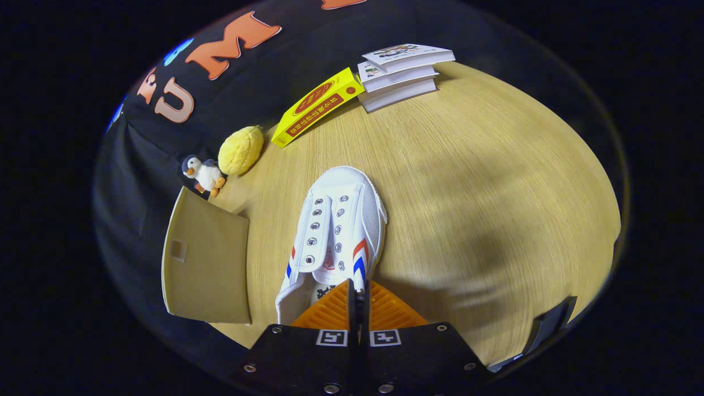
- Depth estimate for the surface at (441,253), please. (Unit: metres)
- 0.139 m
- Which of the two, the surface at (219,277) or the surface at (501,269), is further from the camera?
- The surface at (219,277)
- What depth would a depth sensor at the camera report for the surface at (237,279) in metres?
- 0.254 m
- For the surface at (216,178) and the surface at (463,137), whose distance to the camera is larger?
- The surface at (216,178)
